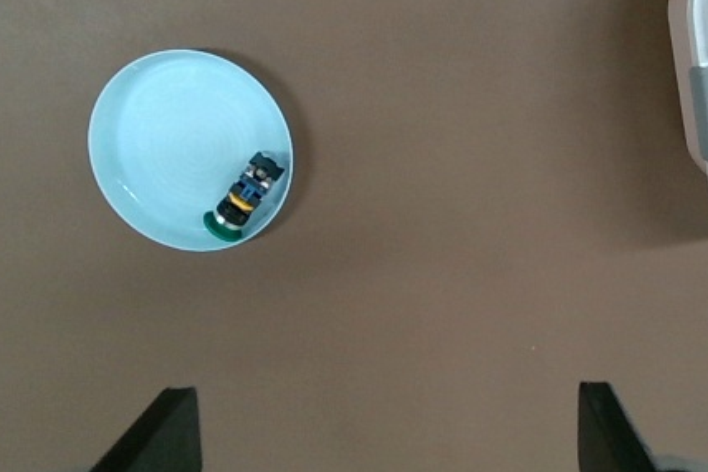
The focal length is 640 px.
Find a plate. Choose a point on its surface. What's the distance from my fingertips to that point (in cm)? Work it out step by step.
Where the fingertips would meet: pixel (393, 395), depth ≈ 16.4 cm
Plate: pixel (181, 121), depth ≈ 58.1 cm
Forward = object depth − fingertip depth = 58.1 − 16.4 = 41.7 cm
Right of the fingertips ≈ -21.9 cm
Down from the fingertips ≈ -9.1 cm
Distance = √(forward² + right² + down²) = √(41.7² + (-21.9)² + (-9.1)²) = 48.0 cm
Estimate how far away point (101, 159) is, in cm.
58.3
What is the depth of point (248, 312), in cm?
62.5
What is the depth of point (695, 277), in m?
0.60
